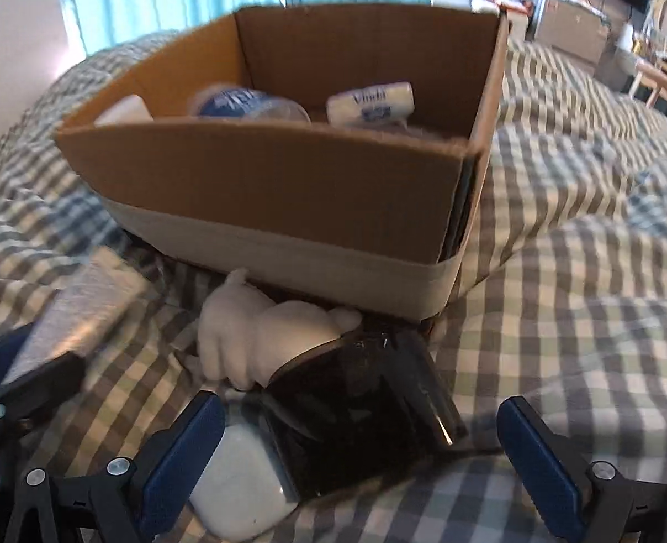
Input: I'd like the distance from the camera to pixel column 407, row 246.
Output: 10.2 cm
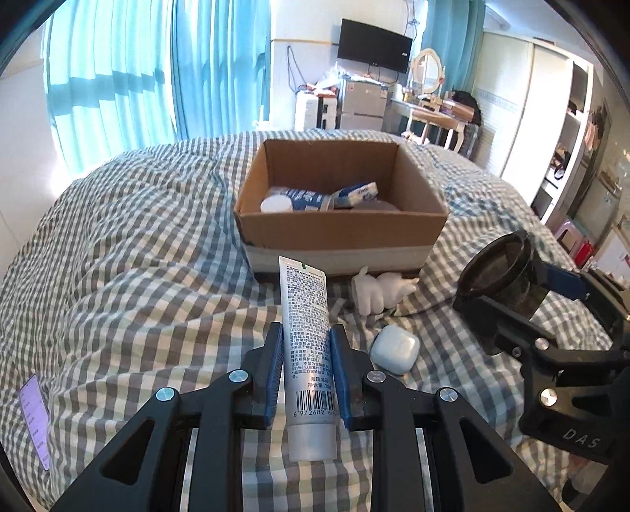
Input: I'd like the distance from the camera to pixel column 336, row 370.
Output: 9.4 cm
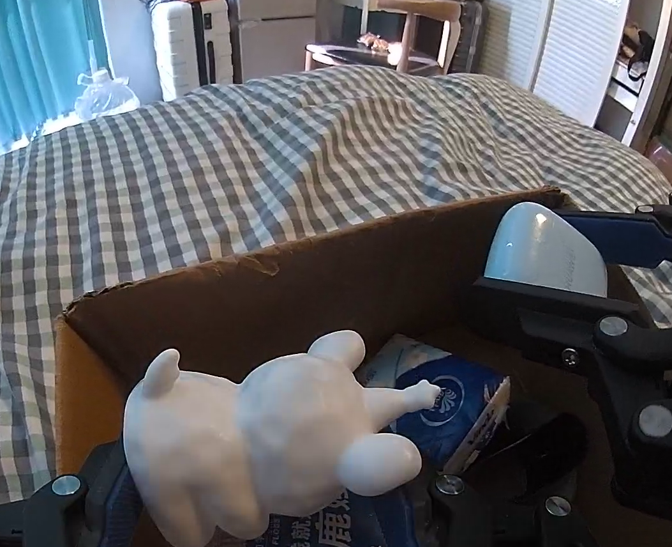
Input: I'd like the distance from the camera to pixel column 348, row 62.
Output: 135.7 cm
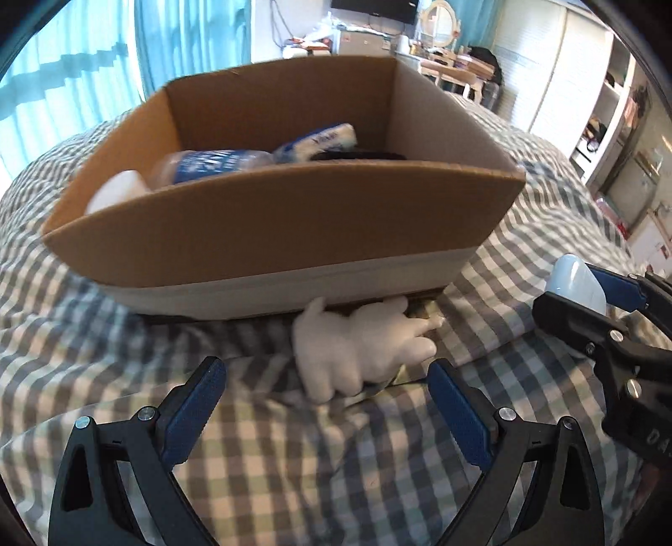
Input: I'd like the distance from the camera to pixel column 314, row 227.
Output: 8.4 cm
